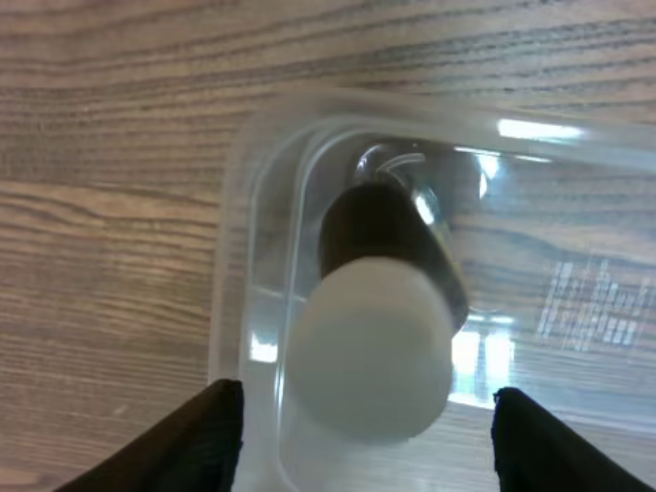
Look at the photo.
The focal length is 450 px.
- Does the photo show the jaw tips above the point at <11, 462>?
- Yes.
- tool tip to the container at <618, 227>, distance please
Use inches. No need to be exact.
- Around 5 in, I'd say.
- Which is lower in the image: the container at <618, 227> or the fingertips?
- The fingertips are lower in the image.
